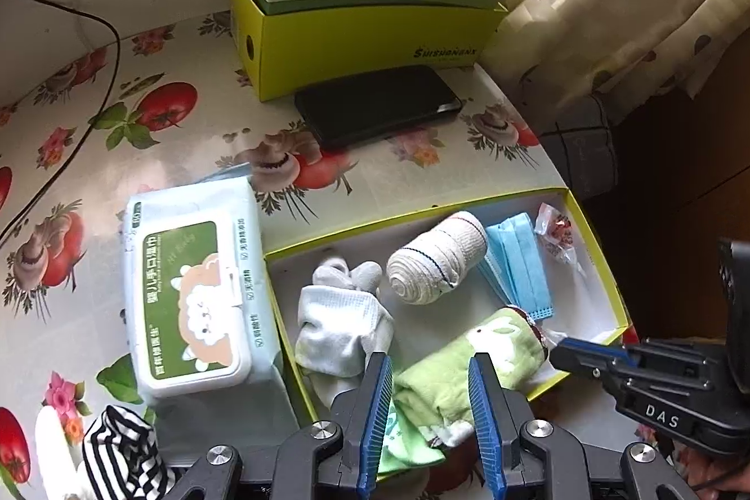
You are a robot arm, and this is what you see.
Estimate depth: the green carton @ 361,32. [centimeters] It's about 25.2 cm away.
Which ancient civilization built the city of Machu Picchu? The Inca
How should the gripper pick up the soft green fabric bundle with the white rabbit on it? Pinch it gently around the middle
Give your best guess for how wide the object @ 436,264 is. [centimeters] About 4.3 cm across.
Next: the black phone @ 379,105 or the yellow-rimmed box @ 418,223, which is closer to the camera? The yellow-rimmed box, I think.
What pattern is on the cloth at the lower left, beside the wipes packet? It has black and white stripes.
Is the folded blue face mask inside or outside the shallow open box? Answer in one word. Inside
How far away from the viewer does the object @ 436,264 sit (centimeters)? Somewhere near 21.8 cm.
